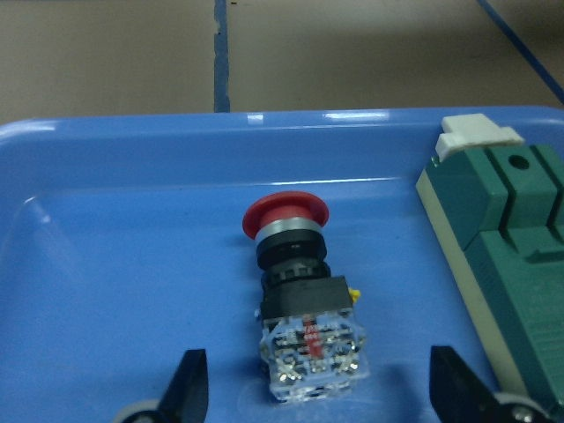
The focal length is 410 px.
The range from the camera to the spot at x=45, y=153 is 19.4 cm.
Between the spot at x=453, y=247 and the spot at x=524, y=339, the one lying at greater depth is the spot at x=453, y=247.
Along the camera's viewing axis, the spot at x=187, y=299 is 17.3 cm out.
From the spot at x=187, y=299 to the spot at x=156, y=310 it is 1.3 cm.
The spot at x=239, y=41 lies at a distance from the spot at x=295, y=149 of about 14.1 cm.
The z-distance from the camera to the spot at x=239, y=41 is 30.6 cm.
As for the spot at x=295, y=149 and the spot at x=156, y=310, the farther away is the spot at x=295, y=149.
